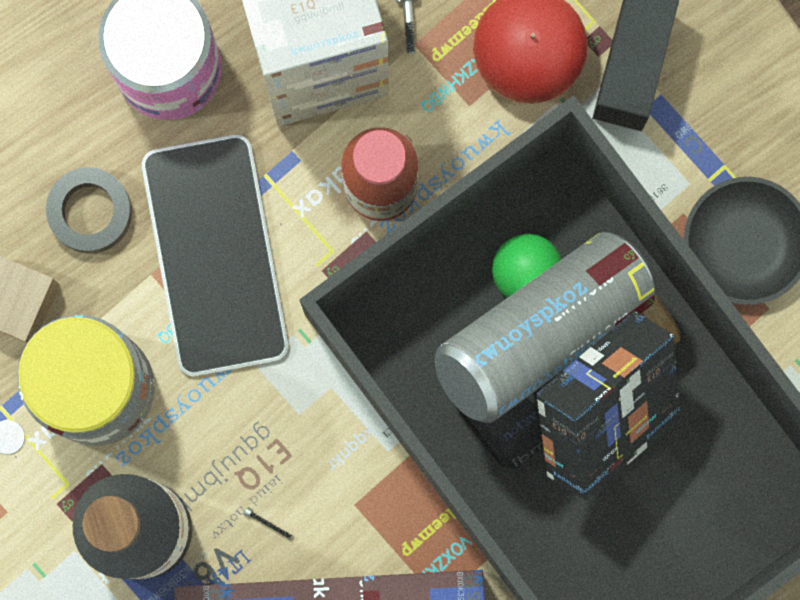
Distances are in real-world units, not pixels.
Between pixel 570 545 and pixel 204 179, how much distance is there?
319 millimetres

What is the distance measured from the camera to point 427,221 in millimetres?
1906

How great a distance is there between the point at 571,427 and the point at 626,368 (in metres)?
0.048

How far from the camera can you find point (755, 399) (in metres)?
1.996

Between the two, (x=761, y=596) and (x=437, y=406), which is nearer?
(x=761, y=596)

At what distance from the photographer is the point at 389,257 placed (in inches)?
76.74

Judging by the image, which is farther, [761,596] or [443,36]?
[443,36]

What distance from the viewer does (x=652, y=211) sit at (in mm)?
1888

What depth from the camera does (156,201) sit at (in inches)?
78.77

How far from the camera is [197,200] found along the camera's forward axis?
2.001m

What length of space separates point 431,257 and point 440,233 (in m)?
0.016

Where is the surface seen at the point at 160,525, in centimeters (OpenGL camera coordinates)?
(-13.5, -12.7, -183.3)

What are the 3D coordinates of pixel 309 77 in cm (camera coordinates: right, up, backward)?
(-5.2, 12.7, -185.8)

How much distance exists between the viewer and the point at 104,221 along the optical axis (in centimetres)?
200.9

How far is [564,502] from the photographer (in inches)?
78.36

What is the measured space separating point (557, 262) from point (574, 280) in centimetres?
2.9

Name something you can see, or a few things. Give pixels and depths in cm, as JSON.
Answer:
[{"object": "ball", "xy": [522, 262], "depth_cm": 196.0}]
